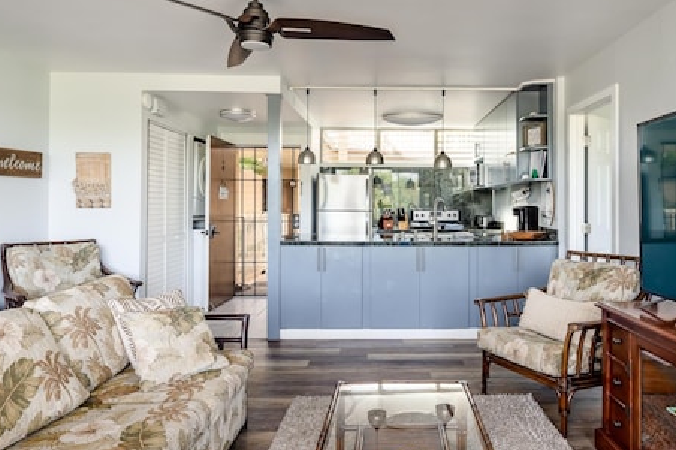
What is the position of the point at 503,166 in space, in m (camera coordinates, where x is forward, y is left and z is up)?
(5.17, -1.88, 0.66)

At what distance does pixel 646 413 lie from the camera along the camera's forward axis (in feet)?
6.52

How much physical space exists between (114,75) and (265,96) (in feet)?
4.40

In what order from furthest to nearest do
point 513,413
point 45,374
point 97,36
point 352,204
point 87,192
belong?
point 352,204
point 87,192
point 97,36
point 513,413
point 45,374

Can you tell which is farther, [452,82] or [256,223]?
[256,223]

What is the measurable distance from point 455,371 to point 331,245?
1.63m

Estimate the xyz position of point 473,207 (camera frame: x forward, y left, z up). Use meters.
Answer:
(7.26, -2.14, 0.29)

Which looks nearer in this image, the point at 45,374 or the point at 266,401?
the point at 45,374

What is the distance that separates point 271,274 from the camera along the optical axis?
459cm

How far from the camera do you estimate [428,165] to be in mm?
7000

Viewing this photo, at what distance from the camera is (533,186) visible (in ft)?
16.2

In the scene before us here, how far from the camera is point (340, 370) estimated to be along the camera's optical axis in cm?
368

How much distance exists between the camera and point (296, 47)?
3636mm

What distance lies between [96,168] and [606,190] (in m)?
4.50

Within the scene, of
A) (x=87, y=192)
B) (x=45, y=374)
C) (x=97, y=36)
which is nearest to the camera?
(x=45, y=374)

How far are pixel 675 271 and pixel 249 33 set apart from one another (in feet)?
7.85

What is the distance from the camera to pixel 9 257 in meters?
3.78

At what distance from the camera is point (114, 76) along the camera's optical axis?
4517 millimetres

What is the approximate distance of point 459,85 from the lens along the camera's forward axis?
473cm

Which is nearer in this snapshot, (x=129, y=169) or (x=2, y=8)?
(x=2, y=8)

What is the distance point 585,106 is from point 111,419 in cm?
390

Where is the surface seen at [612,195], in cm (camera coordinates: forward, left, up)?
(341, -210, 23)

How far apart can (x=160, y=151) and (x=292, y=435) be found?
3.48 meters
